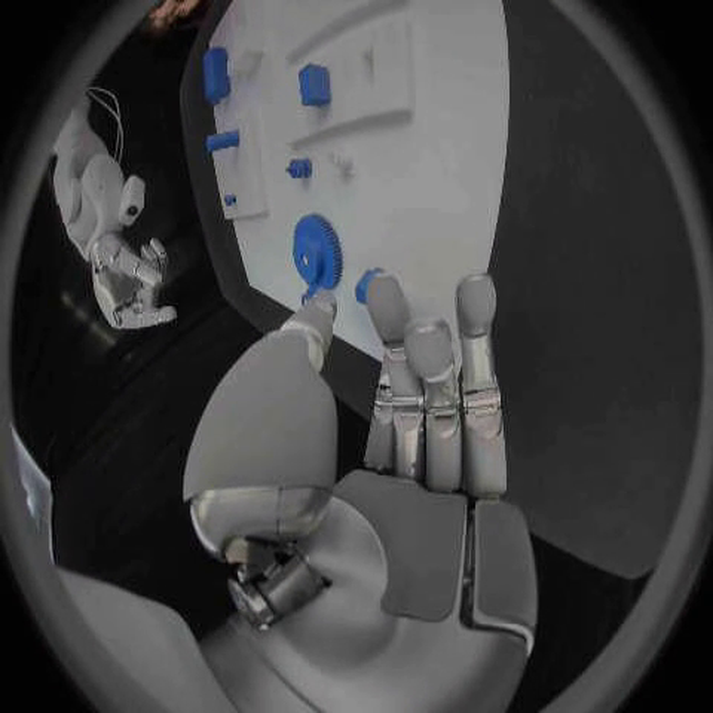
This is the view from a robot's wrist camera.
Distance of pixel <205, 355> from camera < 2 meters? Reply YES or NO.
YES

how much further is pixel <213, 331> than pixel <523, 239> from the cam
0.880 meters

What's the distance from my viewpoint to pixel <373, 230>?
0.138 meters

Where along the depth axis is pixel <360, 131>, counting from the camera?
0.102 meters

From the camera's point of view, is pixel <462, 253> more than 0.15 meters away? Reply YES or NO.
NO

